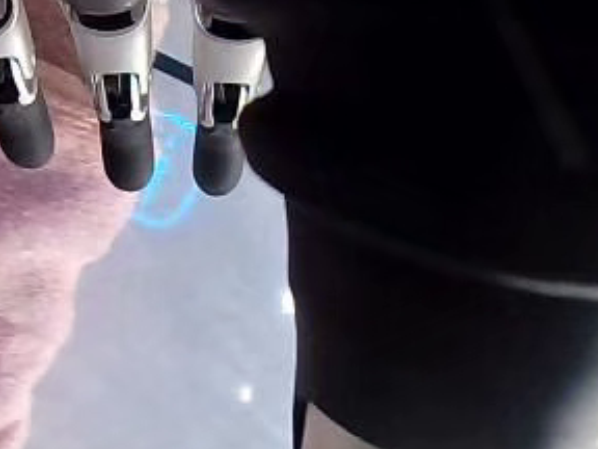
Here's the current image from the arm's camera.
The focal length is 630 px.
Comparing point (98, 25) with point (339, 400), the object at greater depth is point (98, 25).
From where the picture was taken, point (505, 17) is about 4.9 cm away.
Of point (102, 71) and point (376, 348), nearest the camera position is point (376, 348).
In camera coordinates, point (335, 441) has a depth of 6.8 cm.
